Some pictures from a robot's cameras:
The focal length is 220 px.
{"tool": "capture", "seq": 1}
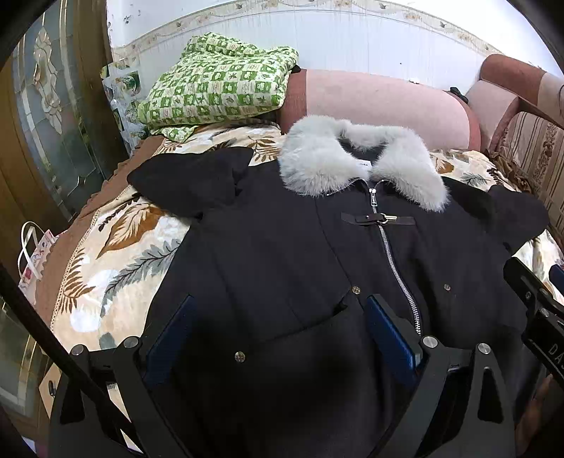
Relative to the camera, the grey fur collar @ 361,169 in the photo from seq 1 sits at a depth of 37.2 cm.
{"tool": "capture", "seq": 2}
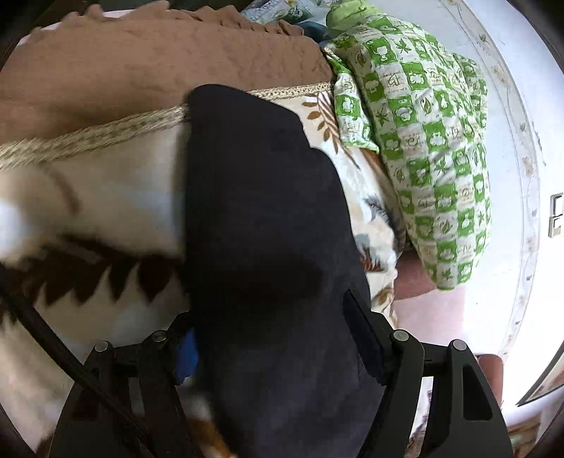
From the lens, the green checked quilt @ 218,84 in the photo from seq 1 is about 50.6 cm away.
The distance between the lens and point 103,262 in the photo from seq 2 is 7.2 cm.
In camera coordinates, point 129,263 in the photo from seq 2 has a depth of 8.2 cm.
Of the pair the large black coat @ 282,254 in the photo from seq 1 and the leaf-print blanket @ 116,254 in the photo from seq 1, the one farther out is the leaf-print blanket.
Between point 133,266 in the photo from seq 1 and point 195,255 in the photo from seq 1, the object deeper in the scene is point 133,266 in the photo from seq 1.
